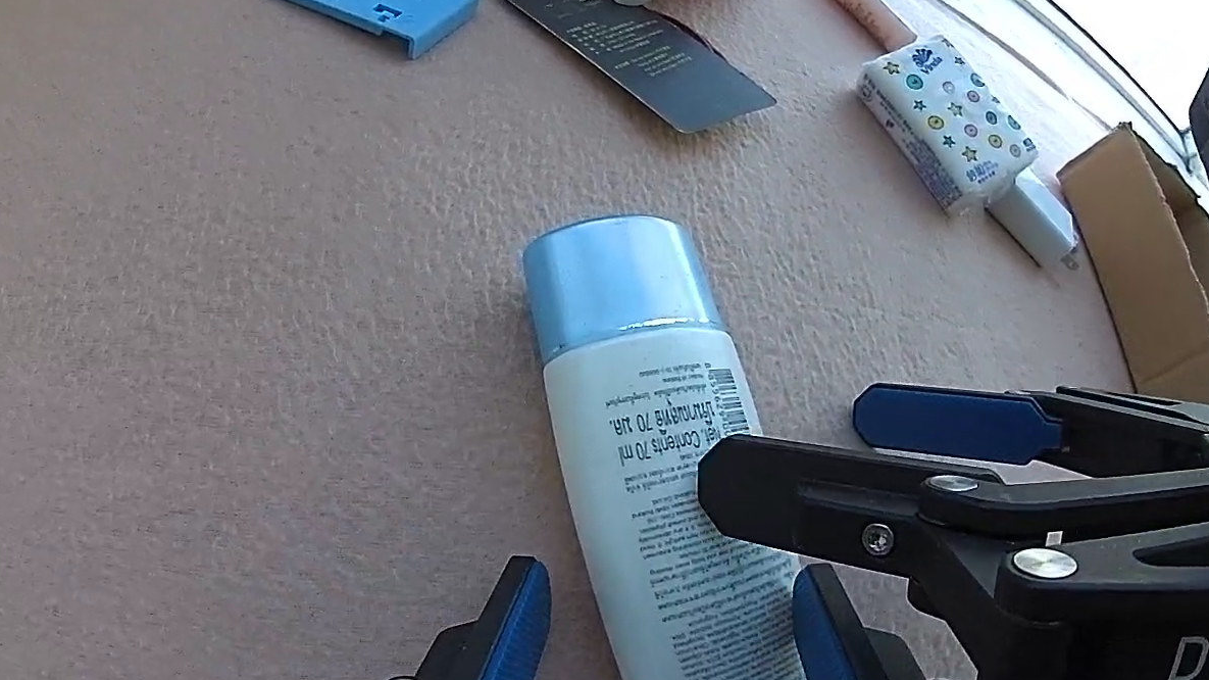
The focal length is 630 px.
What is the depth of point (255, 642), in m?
0.10
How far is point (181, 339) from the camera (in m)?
0.11
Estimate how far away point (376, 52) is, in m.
0.15
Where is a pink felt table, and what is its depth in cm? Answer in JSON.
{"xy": [156, 323], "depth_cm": 10.6}
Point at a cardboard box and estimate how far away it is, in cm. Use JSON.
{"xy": [1156, 262], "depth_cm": 26.4}
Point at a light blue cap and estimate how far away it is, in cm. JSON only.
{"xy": [621, 287], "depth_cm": 12.4}
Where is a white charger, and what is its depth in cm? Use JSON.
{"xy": [1035, 215], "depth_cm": 25.3}
